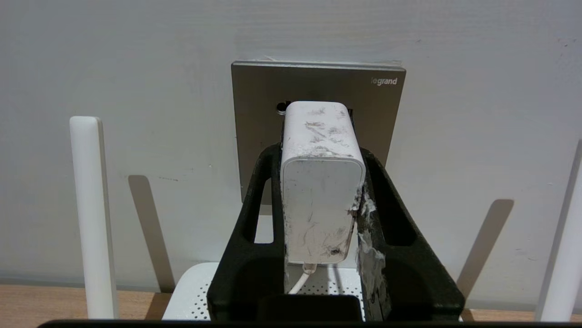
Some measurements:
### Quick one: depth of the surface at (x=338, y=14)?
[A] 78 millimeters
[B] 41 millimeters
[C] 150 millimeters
C

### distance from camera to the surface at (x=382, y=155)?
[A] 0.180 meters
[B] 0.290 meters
A

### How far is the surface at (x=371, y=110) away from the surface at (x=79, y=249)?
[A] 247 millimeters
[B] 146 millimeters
A

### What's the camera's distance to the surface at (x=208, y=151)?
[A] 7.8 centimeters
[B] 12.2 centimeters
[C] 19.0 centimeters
C

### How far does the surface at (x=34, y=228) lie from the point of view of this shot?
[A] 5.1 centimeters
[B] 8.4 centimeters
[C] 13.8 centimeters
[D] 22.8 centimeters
D

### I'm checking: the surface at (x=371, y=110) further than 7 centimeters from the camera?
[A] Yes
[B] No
A

